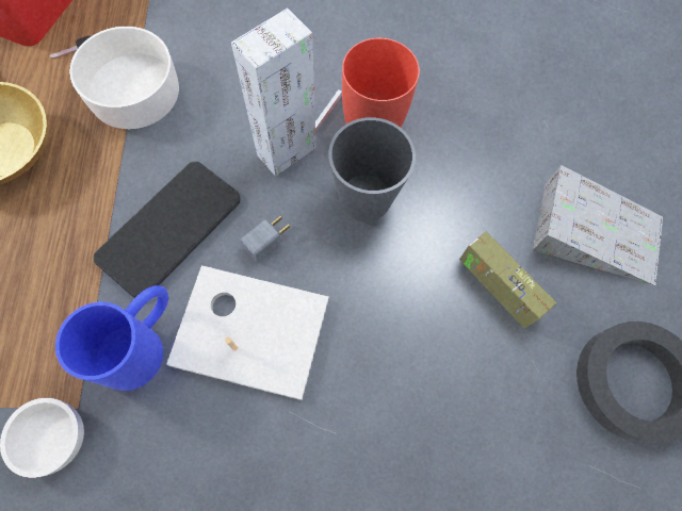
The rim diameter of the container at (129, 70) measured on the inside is 10.3 centimetres.
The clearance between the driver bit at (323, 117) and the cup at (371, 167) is 6.7 centimetres.
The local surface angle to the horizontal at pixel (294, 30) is 0 deg.
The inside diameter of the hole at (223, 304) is 2.5 centimetres.
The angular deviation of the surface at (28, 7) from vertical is 0 deg.
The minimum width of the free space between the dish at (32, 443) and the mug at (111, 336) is 3.0 centimetres.
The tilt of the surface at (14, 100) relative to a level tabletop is 56 deg.
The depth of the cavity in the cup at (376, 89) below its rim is 8.1 centimetres.
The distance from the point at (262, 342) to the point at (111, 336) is 14.9 centimetres.
